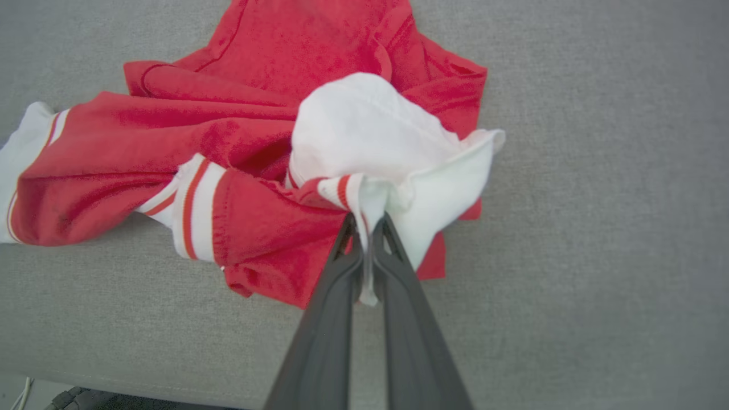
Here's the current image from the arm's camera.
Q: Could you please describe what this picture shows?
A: A gripper is positioned over crumpled red and white fabric with striped bands, which lies on a grey surface.
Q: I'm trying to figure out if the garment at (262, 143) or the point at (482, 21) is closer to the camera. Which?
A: the garment at (262, 143)
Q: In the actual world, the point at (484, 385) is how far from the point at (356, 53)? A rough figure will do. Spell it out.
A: twenty-two centimetres
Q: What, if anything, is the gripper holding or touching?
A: The gripper is pinching a piece of white fabric between its tips.
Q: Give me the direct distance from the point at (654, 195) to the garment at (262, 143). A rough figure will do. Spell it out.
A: twenty-three centimetres
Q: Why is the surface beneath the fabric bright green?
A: It is grey, not green.
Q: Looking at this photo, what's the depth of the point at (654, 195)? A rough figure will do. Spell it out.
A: fifteen centimetres
